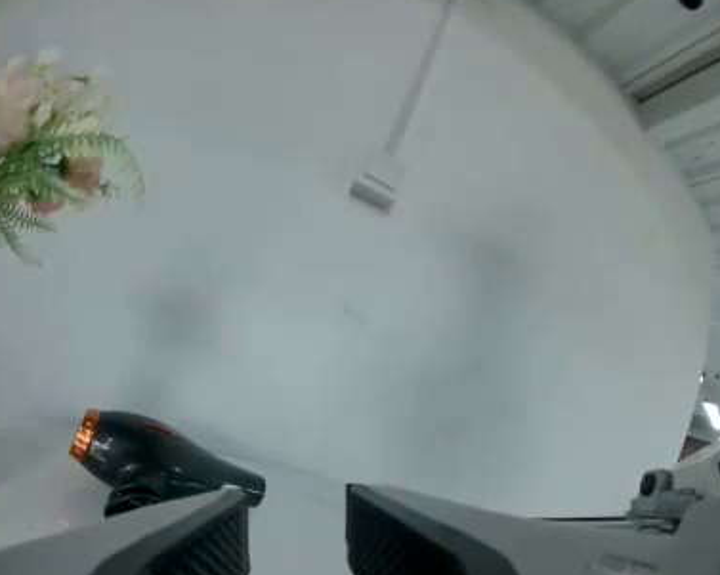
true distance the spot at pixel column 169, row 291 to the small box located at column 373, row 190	434 millimetres
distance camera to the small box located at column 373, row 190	568 millimetres
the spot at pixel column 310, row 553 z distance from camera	259 millimetres
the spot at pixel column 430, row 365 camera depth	598 millimetres
